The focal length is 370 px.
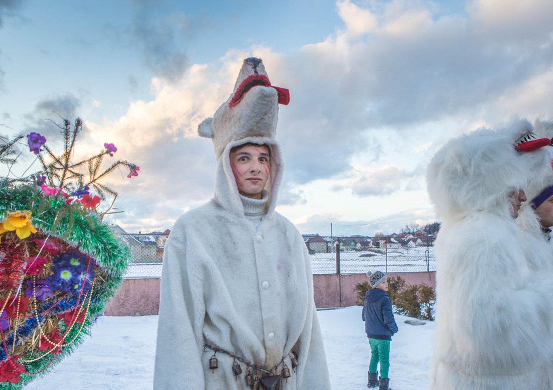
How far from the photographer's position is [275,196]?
2.03 metres

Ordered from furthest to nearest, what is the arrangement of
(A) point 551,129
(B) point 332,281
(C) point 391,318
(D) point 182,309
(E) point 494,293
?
1. (B) point 332,281
2. (C) point 391,318
3. (A) point 551,129
4. (E) point 494,293
5. (D) point 182,309

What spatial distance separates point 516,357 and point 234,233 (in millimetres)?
1532

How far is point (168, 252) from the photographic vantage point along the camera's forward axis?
1.72 m

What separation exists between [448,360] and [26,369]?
7.38ft

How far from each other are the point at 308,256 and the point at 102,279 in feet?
3.71

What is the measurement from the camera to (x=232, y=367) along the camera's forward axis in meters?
1.63

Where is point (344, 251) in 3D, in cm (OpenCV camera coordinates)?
(197, 162, 1083)

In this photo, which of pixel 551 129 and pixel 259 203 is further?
pixel 551 129

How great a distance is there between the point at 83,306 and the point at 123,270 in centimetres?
27

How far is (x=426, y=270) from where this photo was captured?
11857 millimetres

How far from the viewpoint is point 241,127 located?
1.91m

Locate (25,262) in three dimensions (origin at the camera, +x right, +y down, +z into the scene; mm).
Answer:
(-1194, 322, 1759)

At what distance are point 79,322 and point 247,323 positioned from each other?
100 centimetres

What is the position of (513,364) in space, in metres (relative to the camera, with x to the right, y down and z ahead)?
(1.19, 0.85, 1.93)

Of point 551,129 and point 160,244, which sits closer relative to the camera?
point 551,129

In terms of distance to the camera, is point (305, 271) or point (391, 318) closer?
point (305, 271)

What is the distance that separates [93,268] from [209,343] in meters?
0.78

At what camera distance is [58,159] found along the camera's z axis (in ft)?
6.77

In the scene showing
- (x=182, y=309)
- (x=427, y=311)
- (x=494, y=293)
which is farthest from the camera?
(x=427, y=311)

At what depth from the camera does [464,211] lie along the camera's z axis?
2305mm

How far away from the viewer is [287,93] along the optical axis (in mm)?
2024

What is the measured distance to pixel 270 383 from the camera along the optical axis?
164cm
